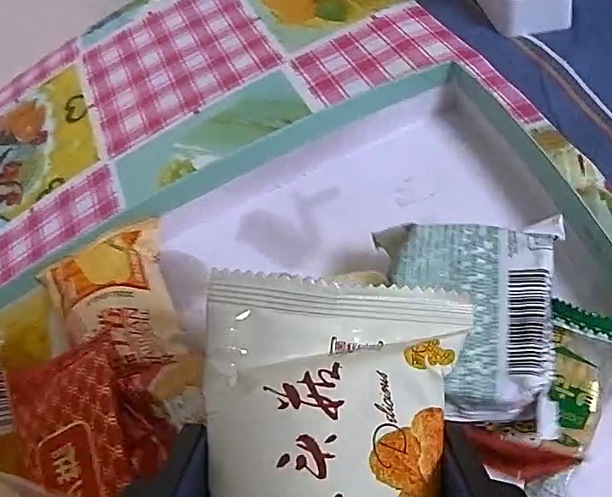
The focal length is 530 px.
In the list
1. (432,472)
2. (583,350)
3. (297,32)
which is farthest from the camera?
(297,32)

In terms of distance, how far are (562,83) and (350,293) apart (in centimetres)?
19.7

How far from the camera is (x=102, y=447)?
0.149 meters

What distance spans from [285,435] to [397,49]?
239mm

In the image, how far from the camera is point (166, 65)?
1.081 feet

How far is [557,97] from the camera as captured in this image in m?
0.236

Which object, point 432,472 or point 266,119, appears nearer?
point 432,472

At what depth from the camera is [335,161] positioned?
0.806 ft

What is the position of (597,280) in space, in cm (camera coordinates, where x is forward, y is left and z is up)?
(17.5, -10.8, -1.0)

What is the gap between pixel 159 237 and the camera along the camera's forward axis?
0.245 m

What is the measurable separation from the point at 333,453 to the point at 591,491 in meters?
0.111

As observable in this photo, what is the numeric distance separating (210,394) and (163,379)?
2.25 inches

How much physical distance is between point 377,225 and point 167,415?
0.119 metres

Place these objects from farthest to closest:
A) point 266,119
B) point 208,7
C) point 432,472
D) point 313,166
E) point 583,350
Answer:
point 208,7 > point 266,119 > point 313,166 > point 583,350 > point 432,472

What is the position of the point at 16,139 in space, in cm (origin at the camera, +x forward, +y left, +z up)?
(33.5, 20.9, 8.3)

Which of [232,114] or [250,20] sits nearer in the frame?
[232,114]

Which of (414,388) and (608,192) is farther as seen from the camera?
(608,192)

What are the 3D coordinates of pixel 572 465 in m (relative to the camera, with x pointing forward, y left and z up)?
(0.133, -0.080, -0.064)

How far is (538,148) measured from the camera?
0.189 m

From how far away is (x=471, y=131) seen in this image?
0.232 metres

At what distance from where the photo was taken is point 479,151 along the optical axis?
22.8 cm

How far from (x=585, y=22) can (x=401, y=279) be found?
220 mm

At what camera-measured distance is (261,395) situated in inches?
4.25
